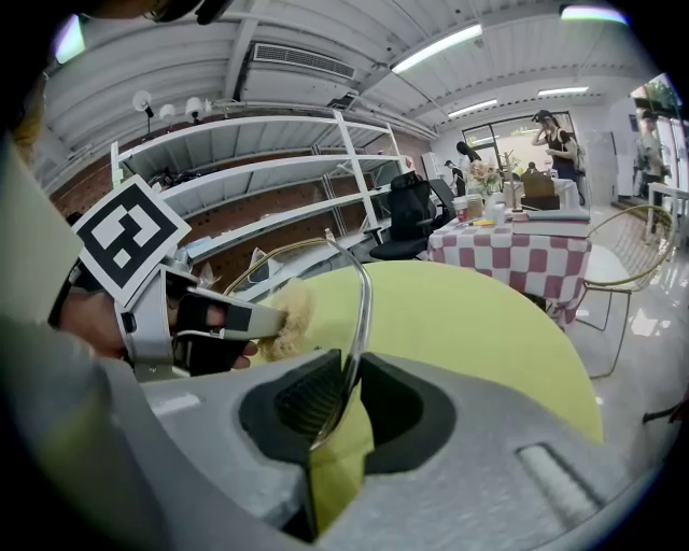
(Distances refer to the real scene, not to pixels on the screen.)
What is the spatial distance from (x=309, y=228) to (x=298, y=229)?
14.6cm

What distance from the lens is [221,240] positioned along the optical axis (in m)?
0.88

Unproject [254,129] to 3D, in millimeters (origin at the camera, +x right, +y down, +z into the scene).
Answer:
(-813, -1173, 1015)

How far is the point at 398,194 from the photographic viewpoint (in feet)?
5.49

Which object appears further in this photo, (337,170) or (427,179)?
(427,179)

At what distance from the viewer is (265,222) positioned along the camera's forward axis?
1068mm

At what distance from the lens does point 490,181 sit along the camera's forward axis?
20.82 inches

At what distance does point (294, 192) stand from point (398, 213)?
1254 mm

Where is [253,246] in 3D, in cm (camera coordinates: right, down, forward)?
(-102.0, -21.5, 156.3)

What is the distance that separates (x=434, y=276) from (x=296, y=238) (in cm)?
182.7

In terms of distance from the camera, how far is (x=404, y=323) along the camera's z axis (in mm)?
202

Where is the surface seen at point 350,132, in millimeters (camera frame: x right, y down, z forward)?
(4, -1699, 1709)

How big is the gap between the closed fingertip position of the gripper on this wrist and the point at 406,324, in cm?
12.4

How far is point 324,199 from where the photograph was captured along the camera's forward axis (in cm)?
208.4

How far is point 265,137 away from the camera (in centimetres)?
120.3

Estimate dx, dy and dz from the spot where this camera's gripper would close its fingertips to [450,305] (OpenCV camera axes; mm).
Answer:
(144, -1, 91)

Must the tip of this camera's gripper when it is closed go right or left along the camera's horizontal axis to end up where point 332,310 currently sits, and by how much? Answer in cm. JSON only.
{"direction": "left", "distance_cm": 2.5}

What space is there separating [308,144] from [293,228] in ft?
3.62

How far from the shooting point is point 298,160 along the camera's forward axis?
3.842ft

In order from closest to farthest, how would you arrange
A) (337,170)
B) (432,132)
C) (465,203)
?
(465,203)
(337,170)
(432,132)

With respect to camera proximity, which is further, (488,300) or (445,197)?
(445,197)

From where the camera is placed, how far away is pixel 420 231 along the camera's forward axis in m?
1.55

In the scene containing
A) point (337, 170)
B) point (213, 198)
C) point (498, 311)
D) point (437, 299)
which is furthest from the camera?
point (337, 170)

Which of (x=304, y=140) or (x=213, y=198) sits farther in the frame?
(x=304, y=140)

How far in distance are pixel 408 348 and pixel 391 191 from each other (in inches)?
74.14

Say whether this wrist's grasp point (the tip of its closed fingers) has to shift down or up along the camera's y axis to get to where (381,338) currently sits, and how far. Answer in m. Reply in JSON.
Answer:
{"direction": "down", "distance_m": 0.037}

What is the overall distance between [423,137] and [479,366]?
5916 millimetres
